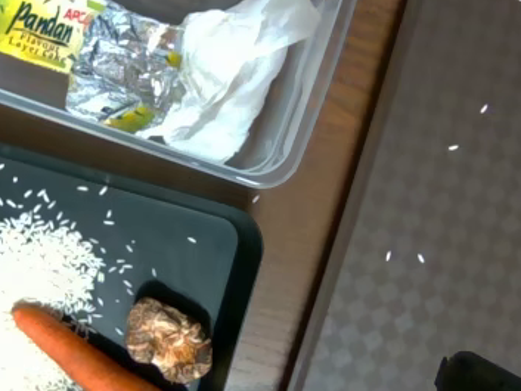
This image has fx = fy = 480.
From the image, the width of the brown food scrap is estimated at 3.6 cm.
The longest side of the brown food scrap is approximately 6.2 cm.
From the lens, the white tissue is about 28.2 cm away.
